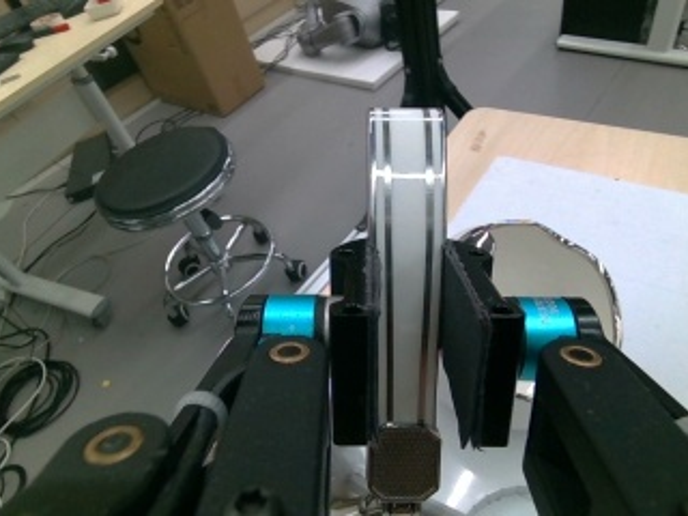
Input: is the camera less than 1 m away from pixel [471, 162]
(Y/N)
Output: Y
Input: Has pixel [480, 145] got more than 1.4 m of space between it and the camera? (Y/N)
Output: N
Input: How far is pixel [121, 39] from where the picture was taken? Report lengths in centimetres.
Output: ~220.6 cm
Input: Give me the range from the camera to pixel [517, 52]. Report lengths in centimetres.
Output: ~192.6 cm
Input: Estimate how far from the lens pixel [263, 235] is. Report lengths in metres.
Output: ~1.379 m
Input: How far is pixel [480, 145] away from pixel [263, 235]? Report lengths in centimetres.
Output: ~90.6 cm
